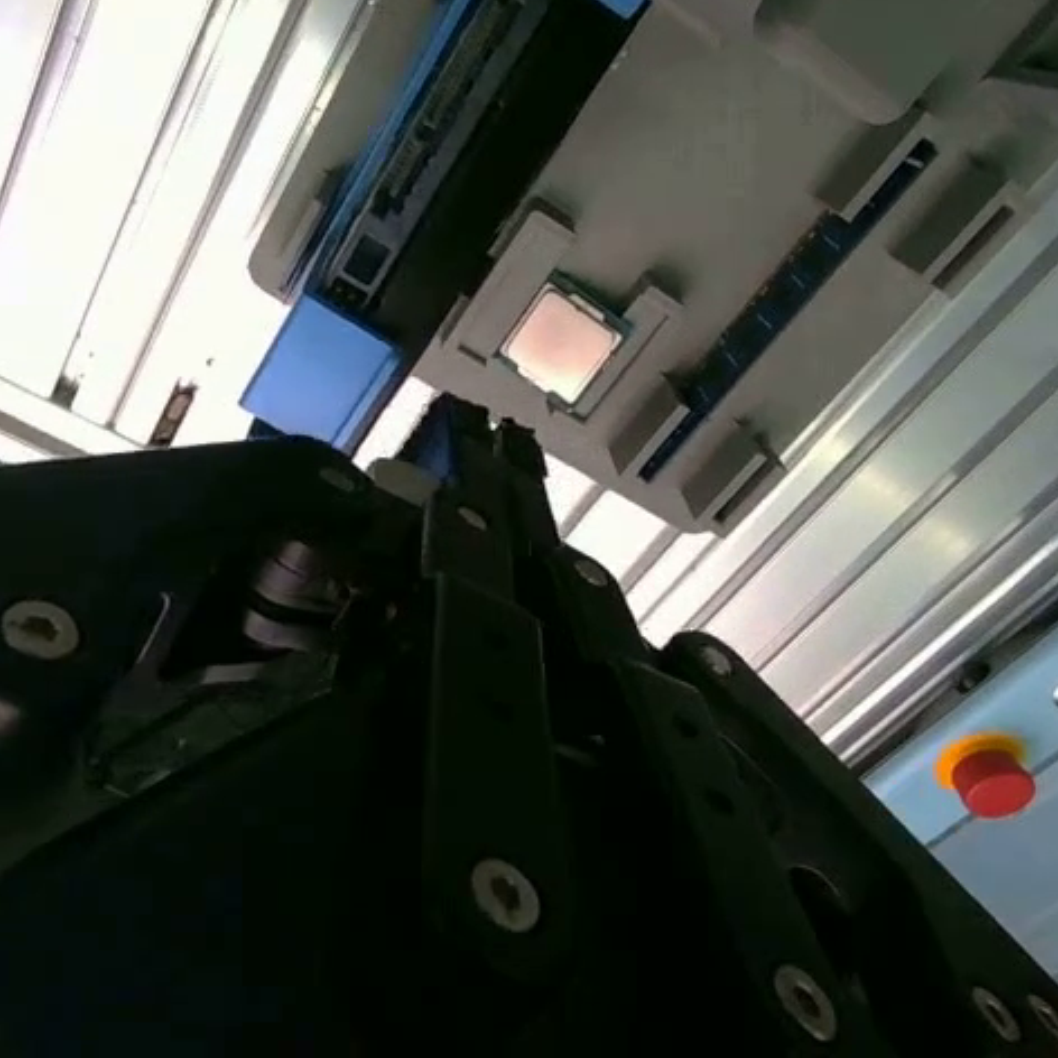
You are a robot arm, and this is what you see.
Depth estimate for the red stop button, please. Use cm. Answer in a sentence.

The camera sees the red stop button at a depth of 37.2 centimetres.

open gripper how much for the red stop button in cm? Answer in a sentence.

Width-wise, the red stop button comes in at 2.6 centimetres.

